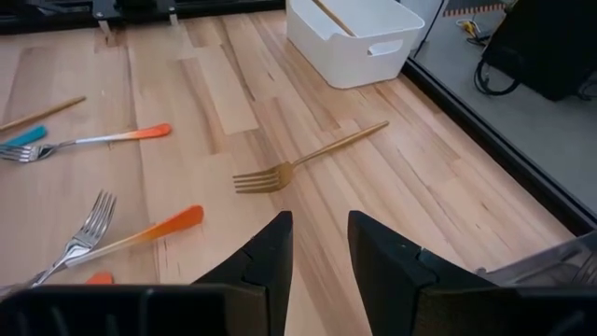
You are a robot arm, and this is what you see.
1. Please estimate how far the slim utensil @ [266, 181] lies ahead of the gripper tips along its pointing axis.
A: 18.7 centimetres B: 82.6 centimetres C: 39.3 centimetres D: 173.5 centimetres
A
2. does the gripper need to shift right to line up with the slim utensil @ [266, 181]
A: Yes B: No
B
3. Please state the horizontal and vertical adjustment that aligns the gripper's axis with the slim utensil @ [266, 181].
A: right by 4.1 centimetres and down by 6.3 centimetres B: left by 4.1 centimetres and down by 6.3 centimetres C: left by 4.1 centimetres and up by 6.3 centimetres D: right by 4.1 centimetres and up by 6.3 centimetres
B
